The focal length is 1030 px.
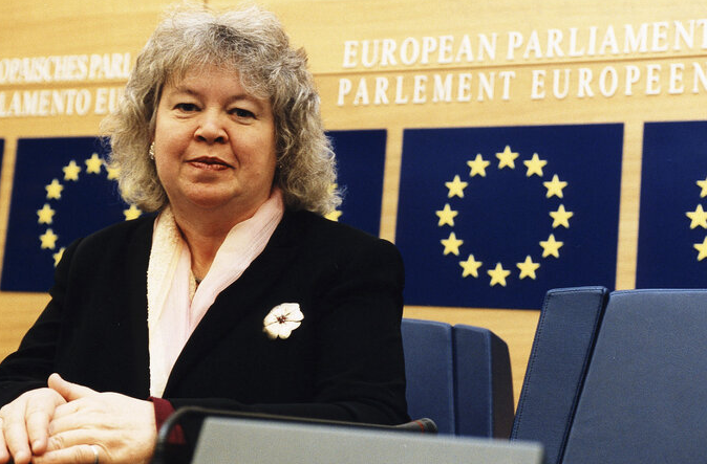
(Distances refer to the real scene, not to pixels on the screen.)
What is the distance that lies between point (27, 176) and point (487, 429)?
6.20ft

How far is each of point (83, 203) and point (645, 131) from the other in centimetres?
181

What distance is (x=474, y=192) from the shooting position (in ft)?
9.89

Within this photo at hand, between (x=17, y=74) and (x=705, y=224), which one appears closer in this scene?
(x=705, y=224)

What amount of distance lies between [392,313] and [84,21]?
7.70 ft

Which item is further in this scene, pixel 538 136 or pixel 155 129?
pixel 538 136

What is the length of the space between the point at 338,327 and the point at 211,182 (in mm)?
370

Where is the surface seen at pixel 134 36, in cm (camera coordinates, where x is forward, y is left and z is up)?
(353, 75, 67)

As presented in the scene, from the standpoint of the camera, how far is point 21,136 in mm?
3539

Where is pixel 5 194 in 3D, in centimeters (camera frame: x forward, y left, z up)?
(349, 118, 13)

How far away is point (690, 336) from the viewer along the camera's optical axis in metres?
1.48

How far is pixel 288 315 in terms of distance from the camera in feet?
5.39

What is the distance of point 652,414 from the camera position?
1468mm

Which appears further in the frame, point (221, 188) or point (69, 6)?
point (69, 6)

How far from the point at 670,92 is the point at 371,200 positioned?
3.00ft

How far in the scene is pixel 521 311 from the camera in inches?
115

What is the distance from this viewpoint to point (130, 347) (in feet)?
5.55

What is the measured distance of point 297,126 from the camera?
1898 mm

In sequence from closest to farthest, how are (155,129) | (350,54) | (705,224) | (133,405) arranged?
(133,405), (155,129), (705,224), (350,54)

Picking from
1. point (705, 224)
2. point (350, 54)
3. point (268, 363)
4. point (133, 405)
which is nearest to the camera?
point (133, 405)

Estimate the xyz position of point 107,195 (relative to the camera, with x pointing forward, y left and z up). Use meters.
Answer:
(3.40, 0.81, 0.12)

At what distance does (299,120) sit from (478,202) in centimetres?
120

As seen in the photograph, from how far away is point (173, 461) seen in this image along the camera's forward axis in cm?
122
